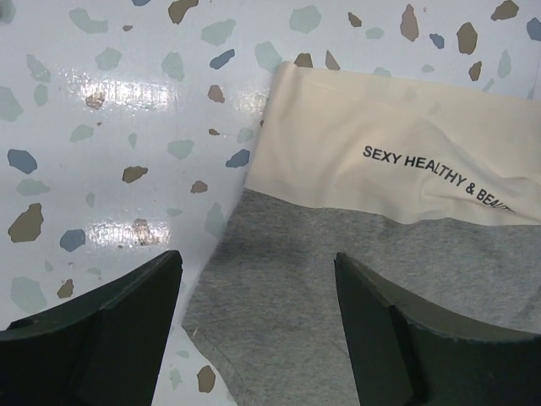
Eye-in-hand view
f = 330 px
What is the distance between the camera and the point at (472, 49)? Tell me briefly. Around 21.0 centimetres.
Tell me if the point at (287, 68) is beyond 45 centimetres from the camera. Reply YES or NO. NO
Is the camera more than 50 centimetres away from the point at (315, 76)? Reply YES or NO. NO
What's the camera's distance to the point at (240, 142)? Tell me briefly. Approximately 19.8 centimetres.
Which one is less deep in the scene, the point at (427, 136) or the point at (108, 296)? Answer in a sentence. The point at (108, 296) is nearer the lens.
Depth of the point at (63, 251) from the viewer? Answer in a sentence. The camera is 19.3 centimetres from the point at (63, 251).
